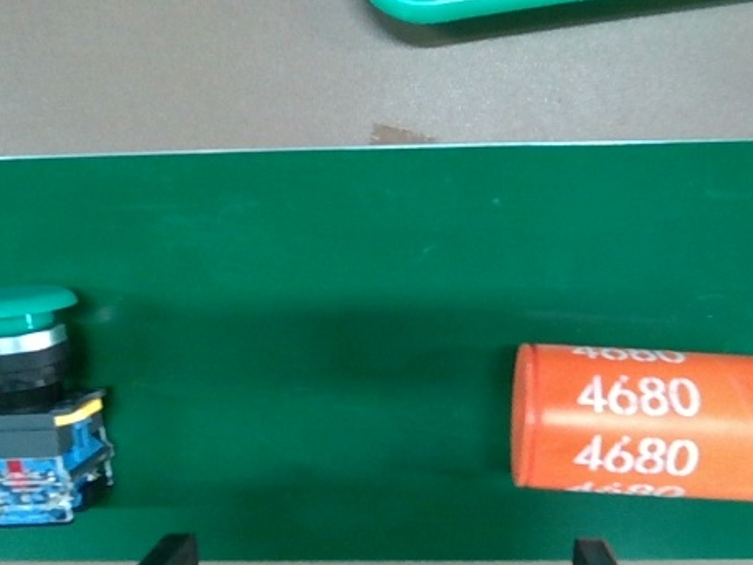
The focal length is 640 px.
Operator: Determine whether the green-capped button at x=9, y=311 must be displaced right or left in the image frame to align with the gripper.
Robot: Right
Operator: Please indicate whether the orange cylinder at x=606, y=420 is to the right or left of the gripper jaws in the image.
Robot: Right
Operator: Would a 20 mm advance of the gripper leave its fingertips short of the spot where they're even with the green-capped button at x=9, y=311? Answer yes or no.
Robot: Yes
